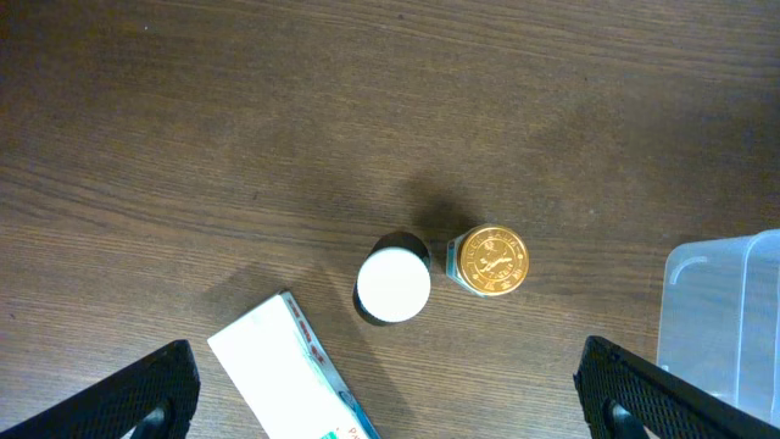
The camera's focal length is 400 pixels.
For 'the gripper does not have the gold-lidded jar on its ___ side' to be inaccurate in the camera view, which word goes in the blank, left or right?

right

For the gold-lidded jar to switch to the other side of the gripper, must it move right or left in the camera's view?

left

